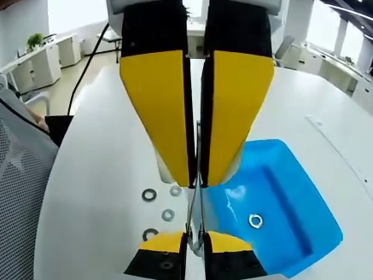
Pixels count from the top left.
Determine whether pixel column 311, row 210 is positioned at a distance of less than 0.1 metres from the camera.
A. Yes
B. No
B. No
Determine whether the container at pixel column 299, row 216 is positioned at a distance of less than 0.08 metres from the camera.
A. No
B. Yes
A. No
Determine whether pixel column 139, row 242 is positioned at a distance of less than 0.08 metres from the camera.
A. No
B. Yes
A. No
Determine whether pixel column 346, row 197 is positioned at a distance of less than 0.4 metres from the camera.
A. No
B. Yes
B. Yes
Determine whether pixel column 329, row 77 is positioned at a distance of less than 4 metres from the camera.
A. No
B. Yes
B. Yes
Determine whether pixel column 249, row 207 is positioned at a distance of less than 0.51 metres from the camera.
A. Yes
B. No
A. Yes
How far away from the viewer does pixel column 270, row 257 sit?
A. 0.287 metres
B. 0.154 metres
B. 0.154 metres
